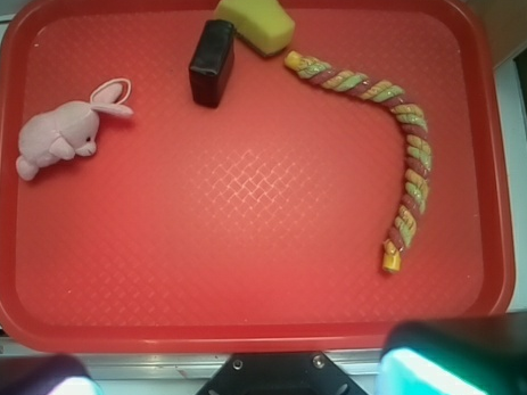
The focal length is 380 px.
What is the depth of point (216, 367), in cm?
28.2
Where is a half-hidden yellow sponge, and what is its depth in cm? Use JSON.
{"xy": [256, 17], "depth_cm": 27.7}
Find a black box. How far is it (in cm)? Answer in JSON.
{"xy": [213, 64], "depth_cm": 25.9}
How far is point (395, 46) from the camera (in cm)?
30.7
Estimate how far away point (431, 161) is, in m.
0.298
